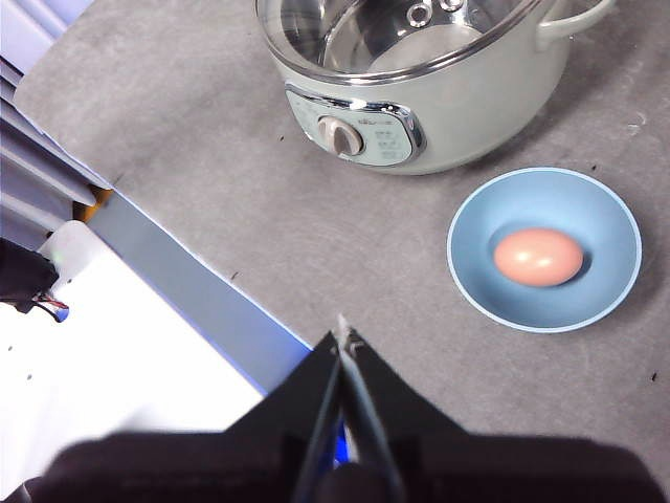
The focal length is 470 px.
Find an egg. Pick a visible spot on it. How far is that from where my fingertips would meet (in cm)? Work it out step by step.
Where the fingertips would meet: at (342, 341), depth ≈ 13.4 cm
Egg: at (536, 256), depth ≈ 33.4 cm
Ahead = object depth - fingertip depth = 33.4 - 13.4 = 20.0 cm
Right of the fingertips ≈ 13.6 cm
Down from the fingertips ≈ -2.2 cm
Straight-line distance = √(ahead² + right² + down²) = √(20.0² + 13.6² + (-2.2)²) = 24.3 cm
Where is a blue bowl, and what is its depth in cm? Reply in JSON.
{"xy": [566, 201], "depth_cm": 34.9}
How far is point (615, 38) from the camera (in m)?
0.426
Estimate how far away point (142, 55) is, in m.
0.642
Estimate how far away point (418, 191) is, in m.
0.430
